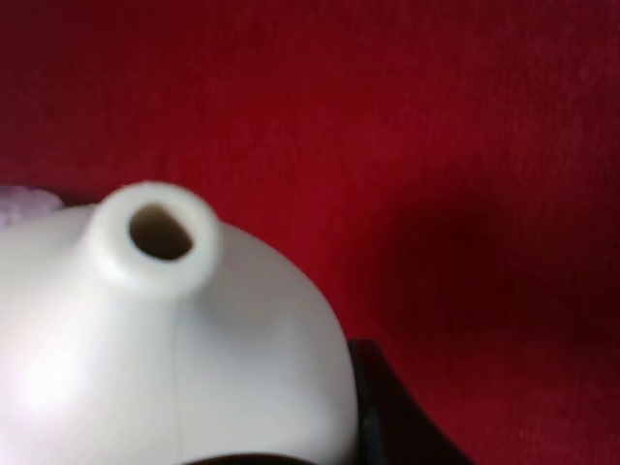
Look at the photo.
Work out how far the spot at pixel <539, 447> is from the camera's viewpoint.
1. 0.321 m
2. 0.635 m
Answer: 1
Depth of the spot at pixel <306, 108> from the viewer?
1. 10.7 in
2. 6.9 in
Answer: 1
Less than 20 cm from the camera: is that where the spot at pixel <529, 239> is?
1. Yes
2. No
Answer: 2
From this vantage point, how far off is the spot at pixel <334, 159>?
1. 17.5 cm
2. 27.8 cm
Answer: 2
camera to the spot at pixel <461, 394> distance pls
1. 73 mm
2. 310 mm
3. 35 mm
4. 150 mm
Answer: 2
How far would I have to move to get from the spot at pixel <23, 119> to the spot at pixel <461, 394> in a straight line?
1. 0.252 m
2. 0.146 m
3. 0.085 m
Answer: 1
